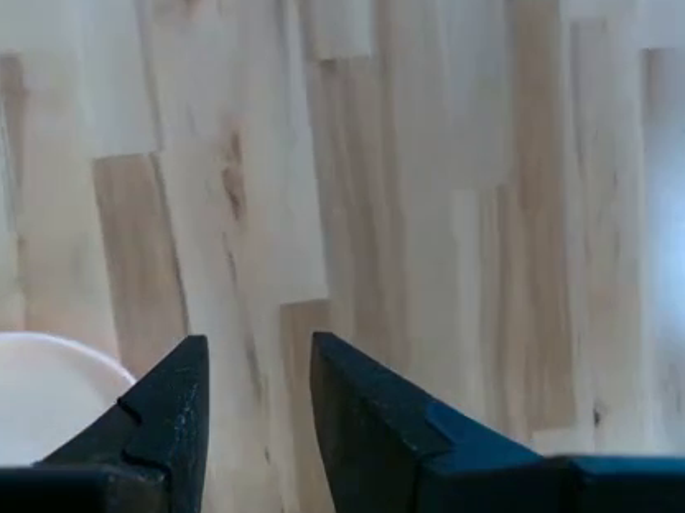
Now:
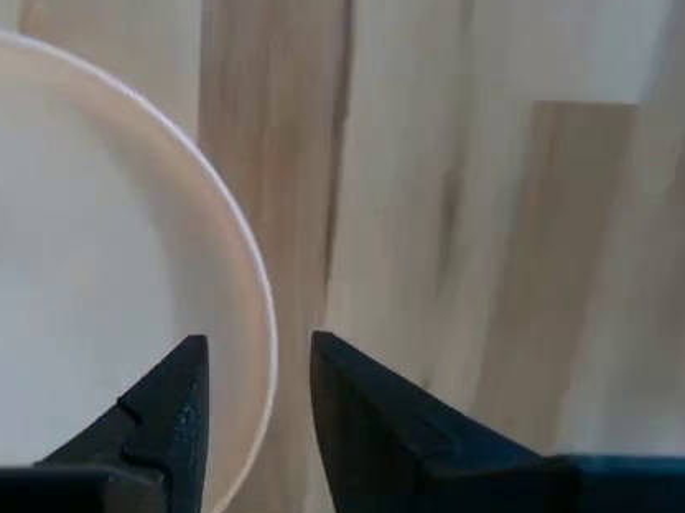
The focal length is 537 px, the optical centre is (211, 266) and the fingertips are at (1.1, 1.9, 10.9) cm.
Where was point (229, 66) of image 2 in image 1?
[129, 318]
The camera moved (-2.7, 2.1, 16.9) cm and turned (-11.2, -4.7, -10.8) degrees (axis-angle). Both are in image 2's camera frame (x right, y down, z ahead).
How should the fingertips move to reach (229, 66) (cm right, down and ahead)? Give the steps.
Same point in image 1: (129, 318)
Lens distortion: small
Without the rotation = (129, 318) rotated by (11.2, 4.7, 10.8) degrees = (175, 201)
Disparity in y = 201 - 66 = 135 px
Pixels from centre = 201 - 266 = -65 px
Depth = (focal length * move down - pixels from centre * move ahead) / disparity = (537 * 2.1 - (-65) * 16.9) / 135 = (1127.7 - (-1098.5)) / 135 = 2226.2 / 135 = 16.5 cm
Right of the camera = (x - centre x) * depth / focal length = (229 - 211) * 16.5 / 537 = 0.6 cm
Down from the camera = (y - centre y) * depth / focal length = (66 - 266) * 16.5 / 537 = -6.1 cm
From the fingertips = (right, down, depth) - fingertips = (0.6, -6.1, 16.5) - (1.1, 1.9, 10.9) = (-0.5, -8.0, 5.6) cm
If I closed now, would that point be between the fingertips? no
